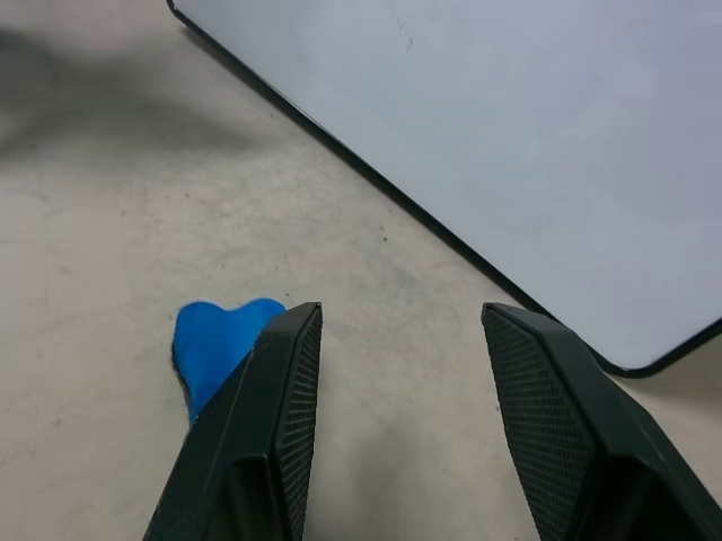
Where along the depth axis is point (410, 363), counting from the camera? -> Roughly 16.4 centimetres.
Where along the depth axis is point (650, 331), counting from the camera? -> Roughly 15.9 centimetres.
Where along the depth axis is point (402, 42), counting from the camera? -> Roughly 17.2 centimetres.
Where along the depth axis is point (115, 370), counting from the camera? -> Roughly 13.9 centimetres.
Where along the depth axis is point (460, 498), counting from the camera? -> Roughly 13.6 centimetres.
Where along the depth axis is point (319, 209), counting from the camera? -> Roughly 20.3 centimetres.
